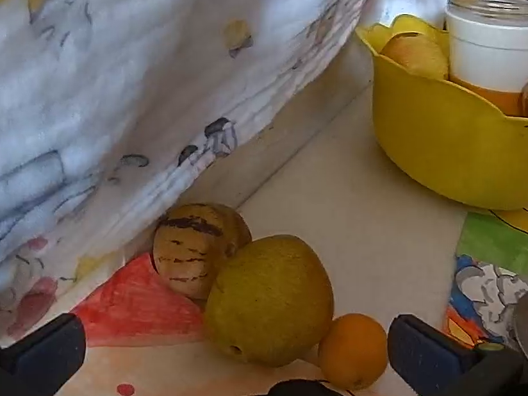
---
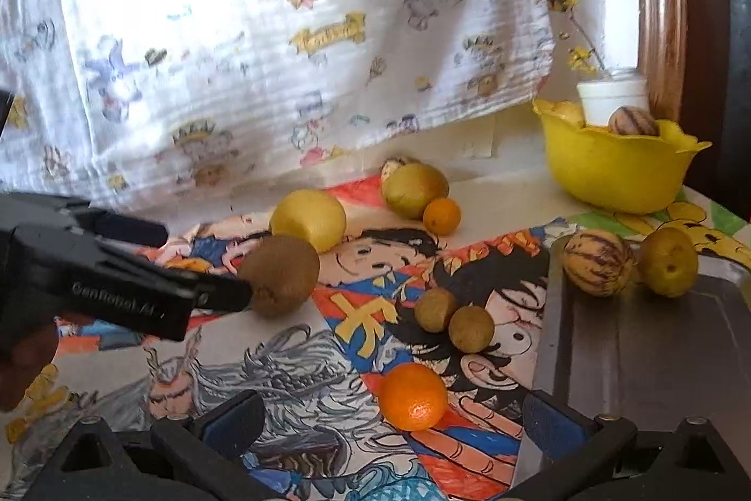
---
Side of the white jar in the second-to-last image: right.
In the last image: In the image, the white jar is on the right.
